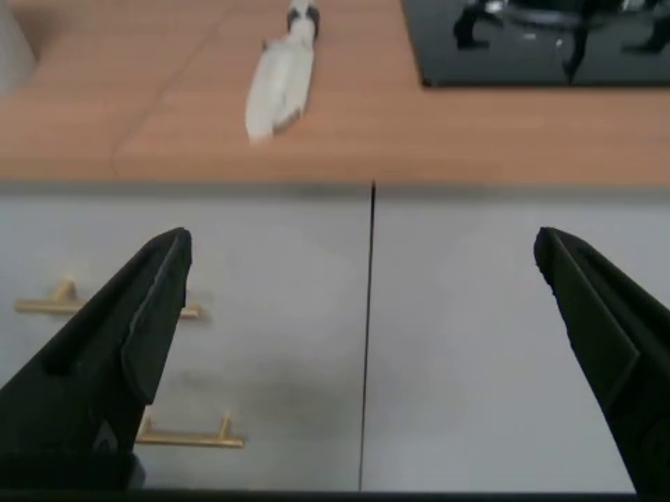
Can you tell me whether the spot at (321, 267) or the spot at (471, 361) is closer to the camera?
The spot at (321, 267)
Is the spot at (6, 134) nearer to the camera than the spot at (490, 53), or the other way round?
The spot at (6, 134)
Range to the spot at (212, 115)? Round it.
~31 cm
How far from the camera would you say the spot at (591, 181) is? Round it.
~27 cm
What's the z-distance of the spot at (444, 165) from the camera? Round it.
~27 cm
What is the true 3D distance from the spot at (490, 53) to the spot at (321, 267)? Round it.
~22 cm
